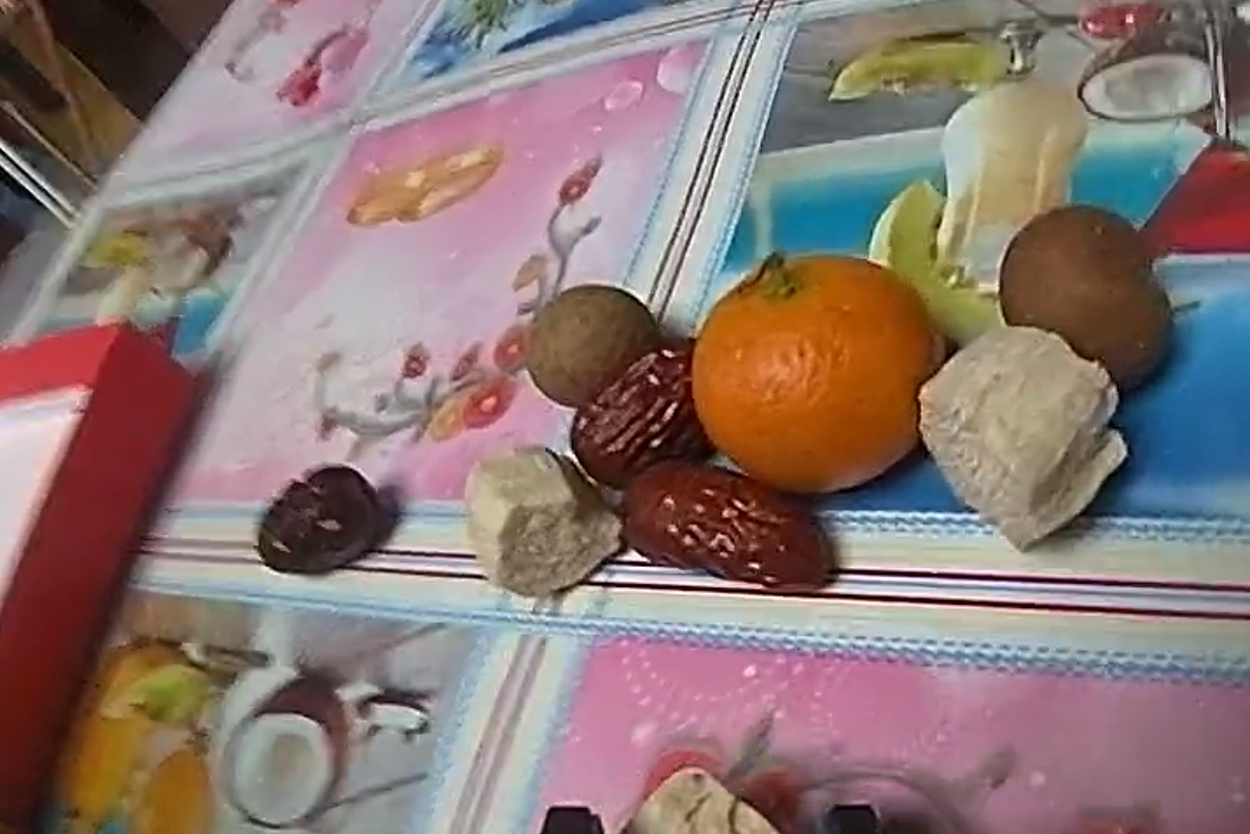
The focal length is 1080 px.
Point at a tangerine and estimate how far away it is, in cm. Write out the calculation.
Pixel: (815, 354)
Opposite edges: (783, 490), (840, 256)
Apparent span = √((840 − 783)² + (490 − 256)²) = 241 px
Physical span ≈ 3.3 cm
Depth = focal length × physical span ÷ apparent span = 1080 × 3.3 ÷ 241 = 14.8 cm
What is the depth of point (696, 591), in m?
0.161
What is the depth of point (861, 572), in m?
0.150
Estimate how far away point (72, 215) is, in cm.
202.9
